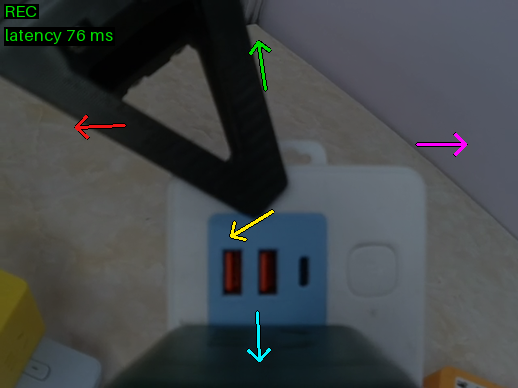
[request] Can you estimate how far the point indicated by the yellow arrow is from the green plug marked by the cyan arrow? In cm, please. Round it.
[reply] 4
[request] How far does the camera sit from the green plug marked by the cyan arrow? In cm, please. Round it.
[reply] 8
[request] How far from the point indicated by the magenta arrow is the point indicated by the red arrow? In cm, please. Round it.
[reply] 47
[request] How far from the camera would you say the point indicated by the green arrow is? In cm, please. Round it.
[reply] 64
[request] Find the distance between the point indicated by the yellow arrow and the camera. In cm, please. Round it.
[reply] 11
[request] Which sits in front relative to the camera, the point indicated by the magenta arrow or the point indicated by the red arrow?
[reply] point indicated by the red arrow
